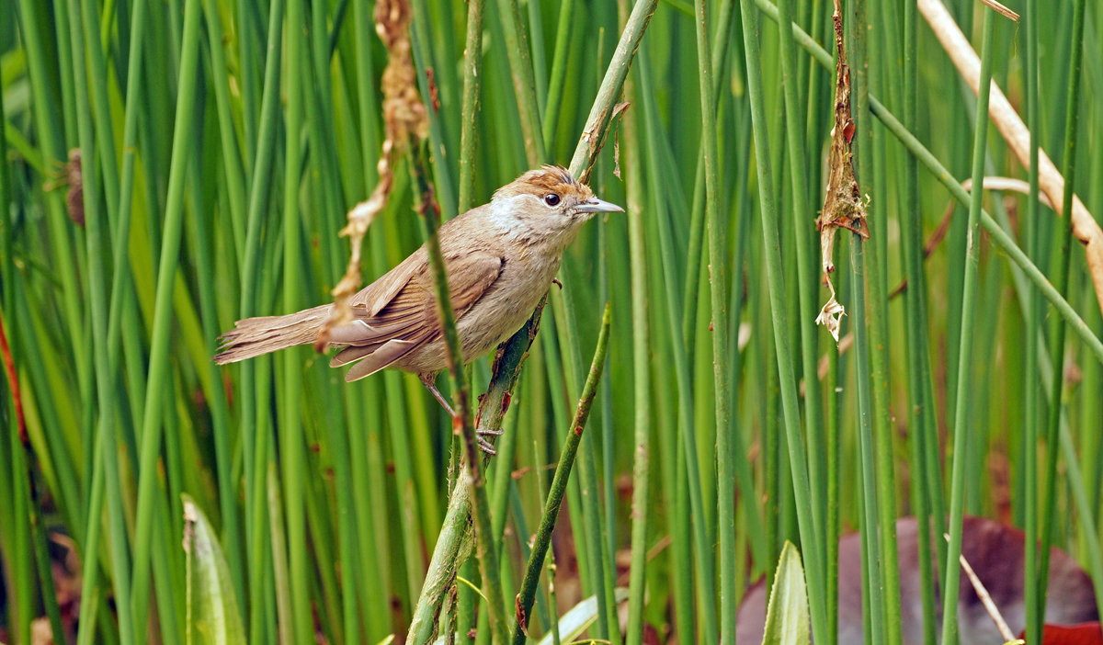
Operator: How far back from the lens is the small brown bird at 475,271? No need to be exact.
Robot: The small brown bird at 475,271 is at a depth of 14 in.
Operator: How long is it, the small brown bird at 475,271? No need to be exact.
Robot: The longest measurement of the small brown bird at 475,271 is around 5 in.
